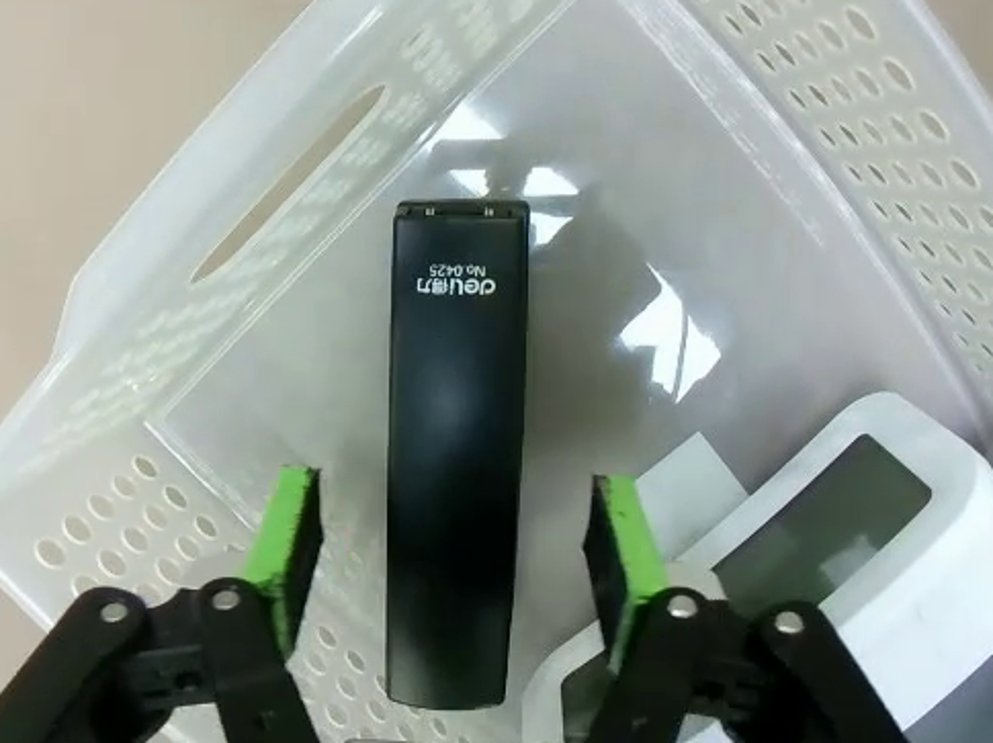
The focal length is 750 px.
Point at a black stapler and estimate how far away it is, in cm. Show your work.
Location: (455, 453)
Edges: (387, 453), (520, 456)
Span in pixels = √((520 − 387)² + (456 − 453)²) = 133 px
Real span ≈ 2.8 cm
Depth = focal length × real span / span in pixels = 750 × 2.8 / 133 = 15.8 cm
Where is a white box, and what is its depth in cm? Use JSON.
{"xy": [871, 543], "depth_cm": 12.8}
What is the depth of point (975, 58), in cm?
14.4
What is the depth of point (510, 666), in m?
0.201
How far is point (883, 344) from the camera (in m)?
0.163
